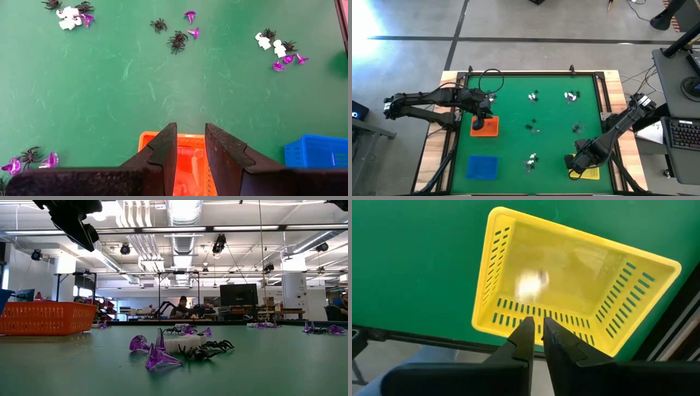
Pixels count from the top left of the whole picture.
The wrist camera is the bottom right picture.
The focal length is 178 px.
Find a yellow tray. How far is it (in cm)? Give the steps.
Position in the image: (634, 309)
Edge pixels: (480, 265), (646, 315)
Span in pixels = sqrt((646 - 480)^2 + (315 - 265)^2) = 173 px
True span: about 15.6 cm
Distance from the camera = focal length * true span / span in pixels = 178 * 15.6 / 173 = 16.1 cm
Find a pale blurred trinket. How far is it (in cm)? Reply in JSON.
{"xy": [531, 284], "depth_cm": 20.8}
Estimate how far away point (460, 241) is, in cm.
18.5
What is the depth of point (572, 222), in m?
0.172
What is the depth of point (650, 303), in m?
0.157
